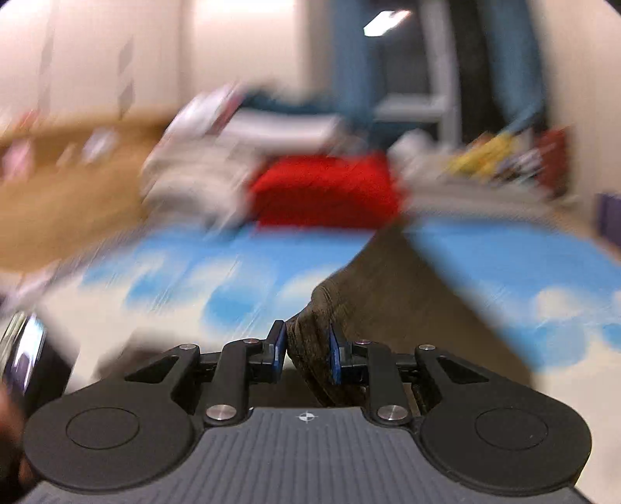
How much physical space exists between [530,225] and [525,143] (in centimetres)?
74.7

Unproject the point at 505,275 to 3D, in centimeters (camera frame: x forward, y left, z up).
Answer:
(67.1, -53.7, -3.9)

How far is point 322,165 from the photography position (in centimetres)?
103.5

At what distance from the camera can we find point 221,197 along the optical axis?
109.3 centimetres

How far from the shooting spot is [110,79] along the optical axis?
1.057 meters

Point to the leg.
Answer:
(407, 290)

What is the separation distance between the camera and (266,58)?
1367 mm

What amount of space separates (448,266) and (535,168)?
43.42 inches

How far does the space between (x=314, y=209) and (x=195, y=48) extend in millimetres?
1519

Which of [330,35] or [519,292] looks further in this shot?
[330,35]

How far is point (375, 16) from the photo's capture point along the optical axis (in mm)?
1717

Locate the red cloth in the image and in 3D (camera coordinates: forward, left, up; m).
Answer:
(325,193), at (0.967, -0.054, 0.226)

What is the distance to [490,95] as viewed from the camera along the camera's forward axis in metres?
1.662

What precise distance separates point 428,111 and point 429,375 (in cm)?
239.8

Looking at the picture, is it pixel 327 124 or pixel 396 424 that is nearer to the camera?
pixel 396 424

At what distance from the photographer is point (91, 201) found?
1019 mm

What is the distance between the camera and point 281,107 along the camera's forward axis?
1139 mm

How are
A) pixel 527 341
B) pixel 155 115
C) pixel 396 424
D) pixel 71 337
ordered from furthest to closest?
1. pixel 155 115
2. pixel 71 337
3. pixel 527 341
4. pixel 396 424

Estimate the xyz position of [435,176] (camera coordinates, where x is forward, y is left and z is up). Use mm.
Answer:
(1450, -686, 461)

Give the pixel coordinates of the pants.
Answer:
(310, 333)
